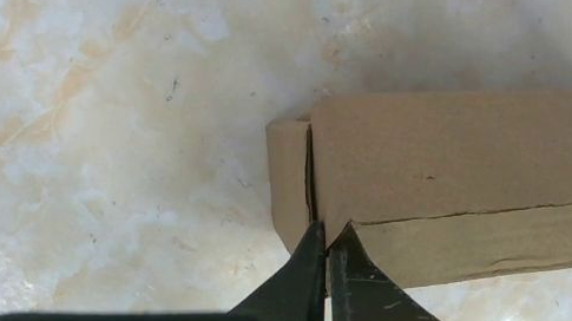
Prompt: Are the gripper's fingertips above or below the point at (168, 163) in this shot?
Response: Below.

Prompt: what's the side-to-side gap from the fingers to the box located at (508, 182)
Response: Right by 4.4 cm.

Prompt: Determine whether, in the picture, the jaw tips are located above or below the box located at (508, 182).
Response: Below.

